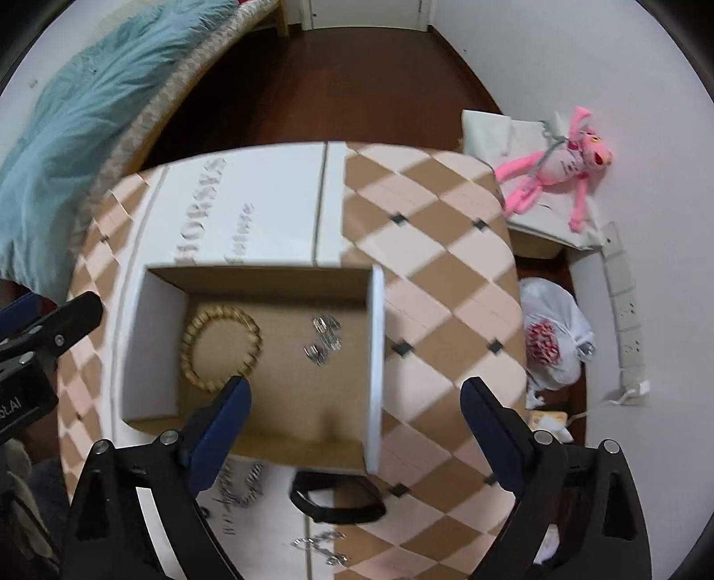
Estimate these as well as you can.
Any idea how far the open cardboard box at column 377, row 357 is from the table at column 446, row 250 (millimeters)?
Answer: Straight line: 142 millimeters.
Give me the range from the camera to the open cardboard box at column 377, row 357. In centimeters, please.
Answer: Somewhere near 14.5 centimeters.
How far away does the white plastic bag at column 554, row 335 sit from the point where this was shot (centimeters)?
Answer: Maybe 46.8 centimeters.
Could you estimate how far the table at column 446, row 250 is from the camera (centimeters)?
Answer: It's 23.9 centimeters away.
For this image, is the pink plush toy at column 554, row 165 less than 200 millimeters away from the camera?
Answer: no
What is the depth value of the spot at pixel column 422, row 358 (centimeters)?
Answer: 21.3 centimeters or so.
